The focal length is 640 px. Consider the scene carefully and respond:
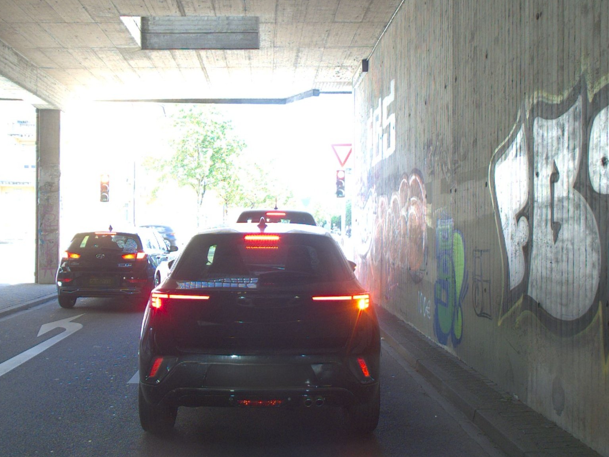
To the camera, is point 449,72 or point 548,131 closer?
point 548,131

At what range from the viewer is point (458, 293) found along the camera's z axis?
7414 mm

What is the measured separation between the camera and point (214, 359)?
4.12 metres

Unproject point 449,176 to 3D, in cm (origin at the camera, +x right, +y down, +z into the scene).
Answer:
(175, -60, 776)

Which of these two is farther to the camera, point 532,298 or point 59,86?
point 59,86

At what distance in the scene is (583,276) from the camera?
14.8ft

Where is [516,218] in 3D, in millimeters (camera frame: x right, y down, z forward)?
(1893, -88, 5733)

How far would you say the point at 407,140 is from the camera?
10027 millimetres

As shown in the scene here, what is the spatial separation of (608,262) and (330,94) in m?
13.2

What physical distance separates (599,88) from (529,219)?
1469 millimetres

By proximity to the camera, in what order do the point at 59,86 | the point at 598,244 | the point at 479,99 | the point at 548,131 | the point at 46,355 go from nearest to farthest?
the point at 598,244
the point at 548,131
the point at 479,99
the point at 46,355
the point at 59,86

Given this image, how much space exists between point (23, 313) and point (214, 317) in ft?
26.2

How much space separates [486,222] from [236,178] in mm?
54335

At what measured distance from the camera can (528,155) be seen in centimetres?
556

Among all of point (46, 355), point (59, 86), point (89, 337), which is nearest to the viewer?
point (46, 355)

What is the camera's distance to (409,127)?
992cm

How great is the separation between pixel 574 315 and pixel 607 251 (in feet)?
2.00

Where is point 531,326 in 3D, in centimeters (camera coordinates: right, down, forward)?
(191, 78, 540)

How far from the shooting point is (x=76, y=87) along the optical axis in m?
15.5

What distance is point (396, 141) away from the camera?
10876 mm

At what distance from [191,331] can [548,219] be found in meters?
2.88

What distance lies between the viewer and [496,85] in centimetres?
621

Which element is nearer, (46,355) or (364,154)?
(46,355)
